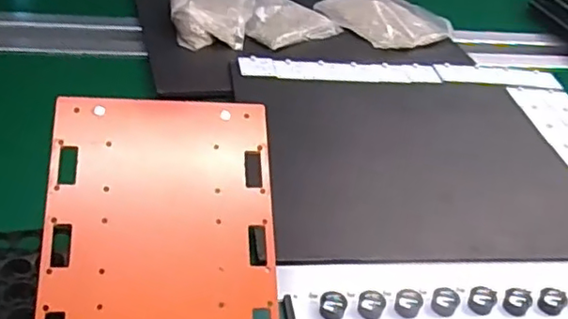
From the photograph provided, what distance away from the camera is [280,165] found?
0.629 meters

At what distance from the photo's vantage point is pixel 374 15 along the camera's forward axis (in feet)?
3.152

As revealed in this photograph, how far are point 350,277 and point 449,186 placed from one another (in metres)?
0.185

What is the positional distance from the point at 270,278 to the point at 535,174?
42.2cm

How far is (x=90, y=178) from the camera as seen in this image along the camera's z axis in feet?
1.425

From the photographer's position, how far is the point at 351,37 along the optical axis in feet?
3.042

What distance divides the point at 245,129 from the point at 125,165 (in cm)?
9.6

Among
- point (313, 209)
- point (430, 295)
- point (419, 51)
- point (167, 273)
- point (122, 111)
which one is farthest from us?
point (419, 51)

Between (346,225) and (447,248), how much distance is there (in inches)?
3.94

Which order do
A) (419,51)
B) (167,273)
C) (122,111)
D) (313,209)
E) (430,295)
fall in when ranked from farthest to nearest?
(419,51), (313,209), (430,295), (122,111), (167,273)

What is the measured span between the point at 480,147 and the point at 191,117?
42.0cm

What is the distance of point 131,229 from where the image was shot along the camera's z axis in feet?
1.397

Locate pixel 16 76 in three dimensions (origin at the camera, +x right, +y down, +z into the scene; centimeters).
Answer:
(-41.0, -12.7, 91.8)

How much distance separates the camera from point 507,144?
76.8 cm

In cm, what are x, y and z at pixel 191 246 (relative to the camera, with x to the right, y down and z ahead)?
(-6.6, 6.1, 42.9)

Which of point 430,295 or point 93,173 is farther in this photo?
point 430,295

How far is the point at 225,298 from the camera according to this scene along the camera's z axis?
1.365ft

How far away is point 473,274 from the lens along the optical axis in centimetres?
57.4

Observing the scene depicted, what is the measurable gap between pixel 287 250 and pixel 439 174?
0.227m

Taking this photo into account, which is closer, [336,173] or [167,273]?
[167,273]

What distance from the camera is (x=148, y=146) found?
18.04 inches

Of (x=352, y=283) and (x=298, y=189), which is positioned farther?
(x=298, y=189)

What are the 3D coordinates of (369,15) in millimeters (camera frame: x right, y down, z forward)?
(133, -225, 963)
